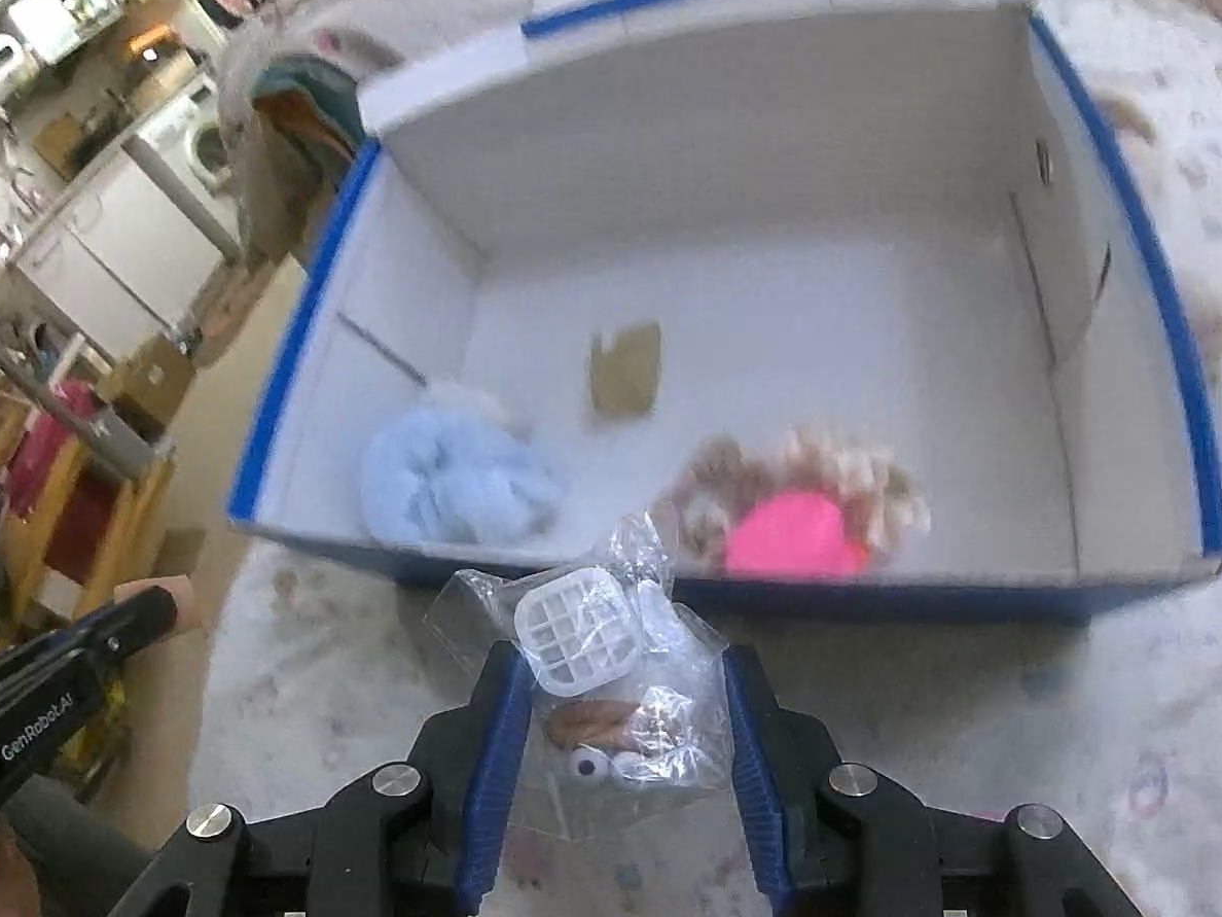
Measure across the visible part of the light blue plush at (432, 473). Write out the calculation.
Physical size ≈ 8.8 cm
Endpoints: (359, 473), (552, 473)
Size in the image = 552 − 359 = 193 px
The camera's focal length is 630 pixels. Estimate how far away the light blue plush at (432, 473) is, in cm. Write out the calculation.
Distance from the camera = focal length × physical size / size in the image = 630 × 8.8 / 193 = 28.7 cm
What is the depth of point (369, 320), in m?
0.296
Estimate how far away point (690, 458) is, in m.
0.286
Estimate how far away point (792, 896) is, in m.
0.064
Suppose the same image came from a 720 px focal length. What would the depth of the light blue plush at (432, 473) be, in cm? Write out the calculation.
Distance from the camera = focal length × physical size / size in the image = 720 × 8.8 / 193 = 32.8 cm
